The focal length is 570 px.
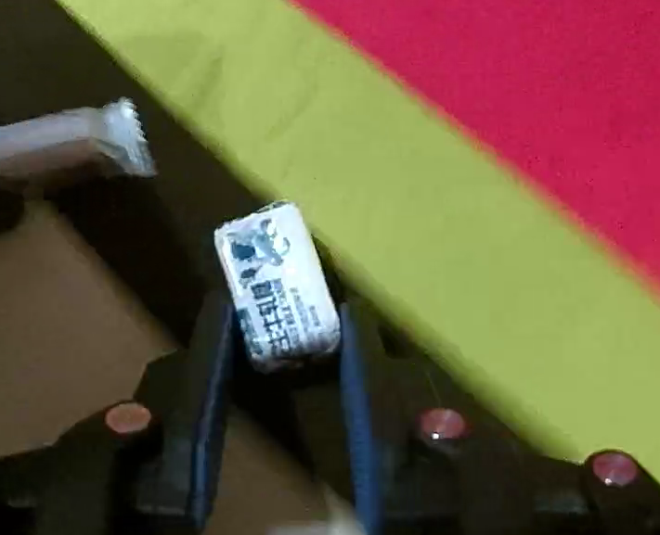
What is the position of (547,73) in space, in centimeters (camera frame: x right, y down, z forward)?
(5.3, -4.5, 12.5)

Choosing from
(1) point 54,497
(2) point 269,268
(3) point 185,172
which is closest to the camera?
(1) point 54,497

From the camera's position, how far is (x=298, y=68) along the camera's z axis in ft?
0.460

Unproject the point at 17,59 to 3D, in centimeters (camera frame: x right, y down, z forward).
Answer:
(-9.5, -6.0, 14.5)

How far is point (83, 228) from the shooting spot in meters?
0.132

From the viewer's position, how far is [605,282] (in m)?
0.123

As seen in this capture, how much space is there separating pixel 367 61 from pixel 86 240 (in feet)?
0.274

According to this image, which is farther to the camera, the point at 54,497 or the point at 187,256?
the point at 187,256

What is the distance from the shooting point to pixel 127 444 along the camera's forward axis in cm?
7.4

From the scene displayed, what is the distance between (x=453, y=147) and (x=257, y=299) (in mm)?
59

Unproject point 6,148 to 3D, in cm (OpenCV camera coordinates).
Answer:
(-8.3, -2.8, 12.6)

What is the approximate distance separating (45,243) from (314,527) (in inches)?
3.60

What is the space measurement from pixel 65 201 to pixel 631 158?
0.140 meters

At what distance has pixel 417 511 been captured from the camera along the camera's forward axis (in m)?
0.071

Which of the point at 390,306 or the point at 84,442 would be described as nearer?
the point at 84,442

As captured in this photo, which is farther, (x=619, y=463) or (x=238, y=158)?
(x=238, y=158)

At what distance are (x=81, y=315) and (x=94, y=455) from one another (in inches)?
2.40

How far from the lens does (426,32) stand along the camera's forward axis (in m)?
0.133

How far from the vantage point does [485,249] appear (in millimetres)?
129

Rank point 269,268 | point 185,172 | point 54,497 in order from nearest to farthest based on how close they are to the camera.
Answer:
point 54,497, point 269,268, point 185,172

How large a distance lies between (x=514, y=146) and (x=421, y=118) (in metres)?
0.024

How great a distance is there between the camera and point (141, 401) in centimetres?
8.8

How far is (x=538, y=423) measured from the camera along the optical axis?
0.121 m
